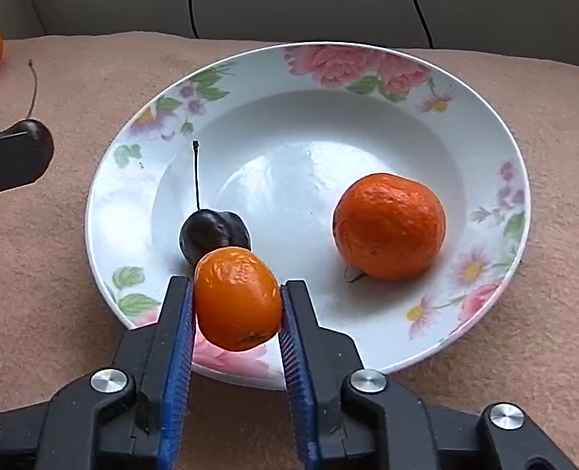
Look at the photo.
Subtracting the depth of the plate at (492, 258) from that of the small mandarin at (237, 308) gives -3.8 cm.
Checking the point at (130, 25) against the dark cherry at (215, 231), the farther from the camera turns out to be the point at (130, 25).
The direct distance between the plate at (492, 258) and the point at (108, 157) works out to 16.2 cm.
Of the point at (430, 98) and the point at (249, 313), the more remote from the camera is the point at (430, 98).
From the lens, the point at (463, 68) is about 25.8 cm away.
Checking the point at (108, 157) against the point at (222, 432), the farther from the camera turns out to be the point at (108, 157).
